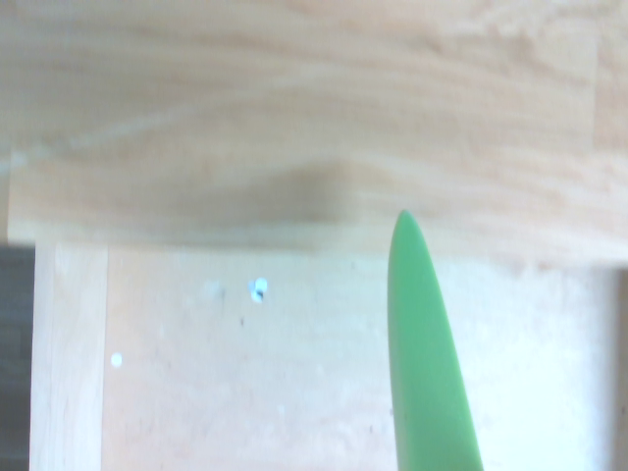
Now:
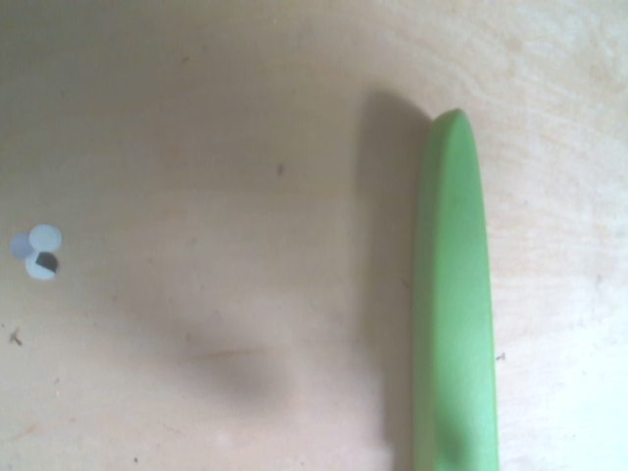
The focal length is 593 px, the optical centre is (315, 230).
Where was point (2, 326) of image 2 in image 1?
[239, 318]
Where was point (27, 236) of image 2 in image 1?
[254, 281]
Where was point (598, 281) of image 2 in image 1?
[473, 321]
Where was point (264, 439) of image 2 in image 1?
[336, 373]
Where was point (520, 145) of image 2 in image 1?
[445, 265]
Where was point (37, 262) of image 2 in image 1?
[256, 292]
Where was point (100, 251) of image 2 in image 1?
[280, 292]
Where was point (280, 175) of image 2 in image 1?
[351, 269]
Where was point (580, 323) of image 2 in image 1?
[466, 337]
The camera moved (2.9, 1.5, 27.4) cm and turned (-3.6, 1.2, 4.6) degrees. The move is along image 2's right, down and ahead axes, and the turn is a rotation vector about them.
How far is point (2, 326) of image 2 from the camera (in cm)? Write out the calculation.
Same point in image 1: (239, 318)
Lens distortion: small
Corrected for the turn = (239, 318) rotated by (3.6, -1.2, -4.6) degrees = (233, 287)
Parallax in x = 233 − 2 = 231 px
Pixels from centre = 233 − 315 = -82 px
Depth = (focal length × move right − pixels from centre × move ahead) ÷ parallax = (593 × 2.9 − (-82) × 27.4) ÷ 231 = (1719.7 − (-2246.8)) ÷ 231 = 3966.5 ÷ 231 = 17.2 cm
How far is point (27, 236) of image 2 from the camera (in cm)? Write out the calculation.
Same point in image 1: (254, 281)
Lens distortion: small
Corrected for the turn = (254, 281) rotated by (3.6, -1.2, -4.6) degrees = (244, 249)
Parallax in x = 244 − 27 = 217 px
Pixels from centre = 244 − 315 = -71 px
Depth = (focal length × move right − pixels from centre × move ahead) ÷ parallax = (593 × 2.9 − (-71) × 27.4) ÷ 217 = (1719.7 − (-1945.4)) ÷ 217 = 3665.1 ÷ 217 = 16.9 cm
